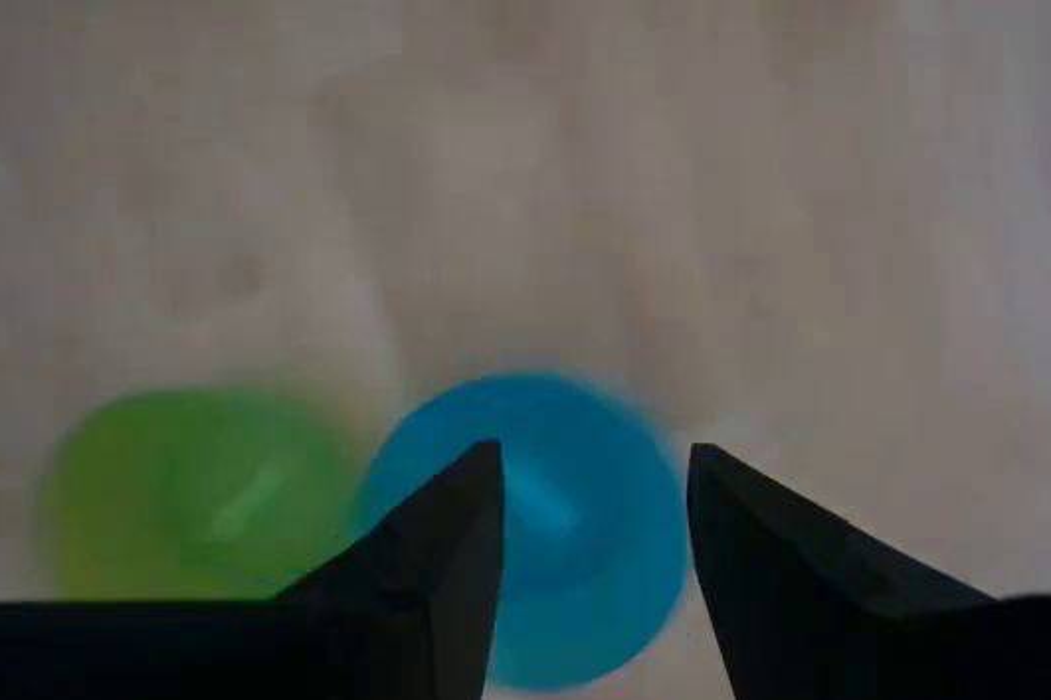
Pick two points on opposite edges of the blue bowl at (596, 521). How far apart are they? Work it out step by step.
Physical size ~ 14.0 cm
Edges: (442, 396), (645, 643)
Size in the image = sqrt((645 - 442)**2 + (643 - 396)**2) = 320 px
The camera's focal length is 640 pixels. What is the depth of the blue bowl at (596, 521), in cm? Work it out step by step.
Depth = focal length * physical size / size in the image = 640 * 14.0 / 320 = 28.0 cm
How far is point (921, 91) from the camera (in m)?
0.236
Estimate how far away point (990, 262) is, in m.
0.244
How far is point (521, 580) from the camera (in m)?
0.280
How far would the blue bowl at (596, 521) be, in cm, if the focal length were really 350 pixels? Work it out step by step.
Depth = focal length * physical size / size in the image = 350 * 14.0 / 320 = 15.3 cm
